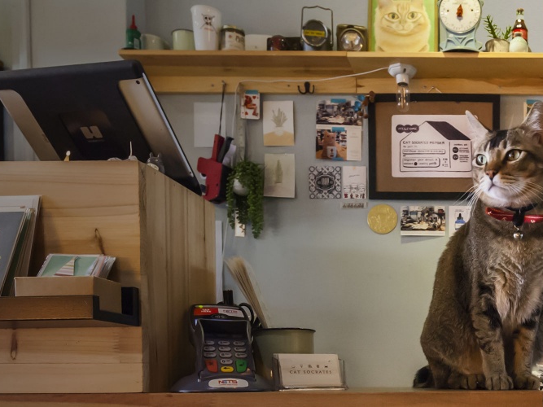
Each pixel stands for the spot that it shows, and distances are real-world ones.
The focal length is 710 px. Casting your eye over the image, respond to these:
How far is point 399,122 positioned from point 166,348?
4.54 ft

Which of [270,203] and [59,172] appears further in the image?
[270,203]

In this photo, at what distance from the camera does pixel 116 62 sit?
1138 mm

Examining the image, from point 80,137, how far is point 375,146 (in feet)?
3.99

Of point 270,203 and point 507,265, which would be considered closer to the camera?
point 507,265

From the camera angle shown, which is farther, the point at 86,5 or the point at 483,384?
the point at 86,5

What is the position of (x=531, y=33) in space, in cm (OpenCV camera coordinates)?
(87, -58, 231)

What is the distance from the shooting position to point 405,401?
1.03 m

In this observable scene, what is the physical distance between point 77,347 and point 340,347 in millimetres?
1325

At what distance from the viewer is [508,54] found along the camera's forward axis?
6.79 ft

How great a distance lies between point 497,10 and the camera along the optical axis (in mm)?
2337

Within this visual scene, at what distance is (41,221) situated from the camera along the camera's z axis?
1.11 meters

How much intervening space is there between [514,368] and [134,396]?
62 centimetres

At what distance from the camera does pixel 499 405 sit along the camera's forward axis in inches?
39.8

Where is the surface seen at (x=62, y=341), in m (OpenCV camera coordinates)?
(-0.29, 0.20, 1.08)

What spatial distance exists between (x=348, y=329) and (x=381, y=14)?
3.33 ft

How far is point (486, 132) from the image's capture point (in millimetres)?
1290

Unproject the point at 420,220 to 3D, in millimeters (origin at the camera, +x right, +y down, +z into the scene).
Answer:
(483, 54, 2280)

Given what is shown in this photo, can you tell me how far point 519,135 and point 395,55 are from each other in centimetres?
100

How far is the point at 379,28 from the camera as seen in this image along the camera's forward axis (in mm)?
2236

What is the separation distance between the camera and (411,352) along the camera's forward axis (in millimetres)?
2250
